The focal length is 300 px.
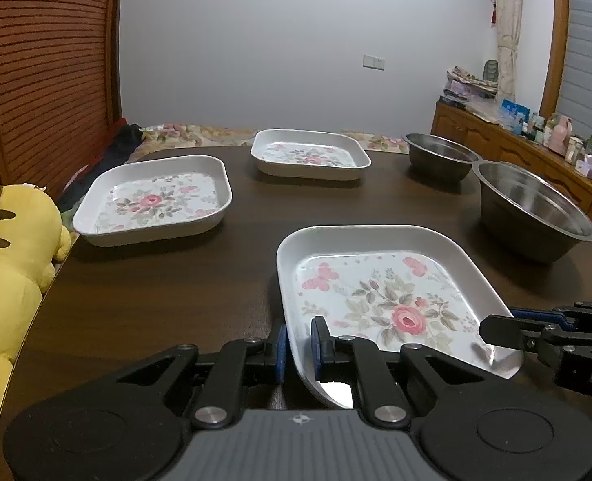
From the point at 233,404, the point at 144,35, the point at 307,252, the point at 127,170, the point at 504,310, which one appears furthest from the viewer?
the point at 144,35

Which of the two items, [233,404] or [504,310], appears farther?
[504,310]

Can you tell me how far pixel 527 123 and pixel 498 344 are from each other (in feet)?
6.49

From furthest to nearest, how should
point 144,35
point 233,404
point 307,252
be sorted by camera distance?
point 144,35 → point 307,252 → point 233,404

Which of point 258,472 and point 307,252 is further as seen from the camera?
point 307,252

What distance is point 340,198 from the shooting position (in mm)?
313

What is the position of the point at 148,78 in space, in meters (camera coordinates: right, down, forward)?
(-1.042, -1.154, 1.730)

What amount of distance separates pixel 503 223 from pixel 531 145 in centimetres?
150.7

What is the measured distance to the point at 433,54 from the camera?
5.982ft

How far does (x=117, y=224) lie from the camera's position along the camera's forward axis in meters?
0.24

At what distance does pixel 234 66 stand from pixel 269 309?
2.06 metres

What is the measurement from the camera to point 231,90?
74.37 inches

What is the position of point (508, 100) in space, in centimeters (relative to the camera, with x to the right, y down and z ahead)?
(145.6, -99.2, 155.0)

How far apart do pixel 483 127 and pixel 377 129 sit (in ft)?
2.76

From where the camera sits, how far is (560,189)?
1.01 m

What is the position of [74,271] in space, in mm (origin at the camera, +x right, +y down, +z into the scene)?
(-174, 22, 190)

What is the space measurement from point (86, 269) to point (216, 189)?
0.15 metres

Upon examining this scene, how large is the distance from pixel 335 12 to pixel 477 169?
2012mm

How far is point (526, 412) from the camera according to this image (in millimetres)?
44

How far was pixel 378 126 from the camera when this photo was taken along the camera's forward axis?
2.16m

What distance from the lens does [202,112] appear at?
195.1 centimetres

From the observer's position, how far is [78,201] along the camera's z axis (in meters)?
0.64

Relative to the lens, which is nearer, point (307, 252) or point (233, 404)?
point (233, 404)
